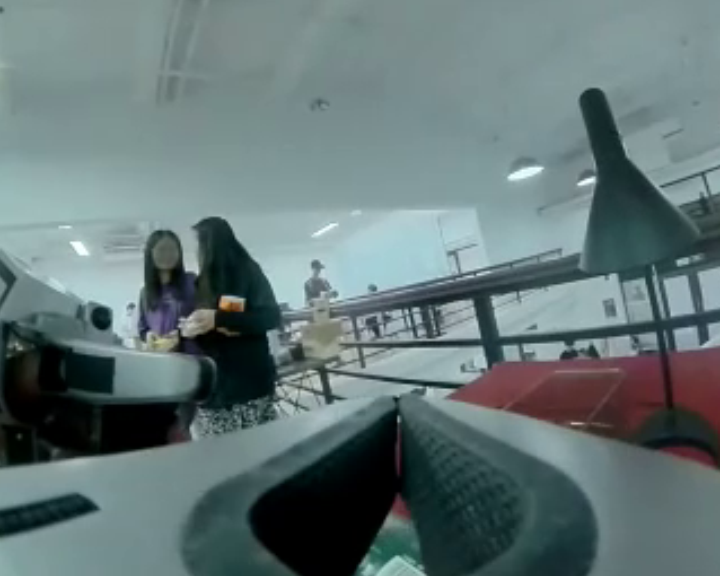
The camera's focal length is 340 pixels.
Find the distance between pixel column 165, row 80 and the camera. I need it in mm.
2938 mm.
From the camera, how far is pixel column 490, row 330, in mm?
1196 mm.
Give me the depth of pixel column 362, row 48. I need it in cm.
333.8 cm.
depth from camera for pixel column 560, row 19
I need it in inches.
112.9 in.
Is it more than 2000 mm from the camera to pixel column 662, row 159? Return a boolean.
True
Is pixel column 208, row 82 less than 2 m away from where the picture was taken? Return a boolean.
False
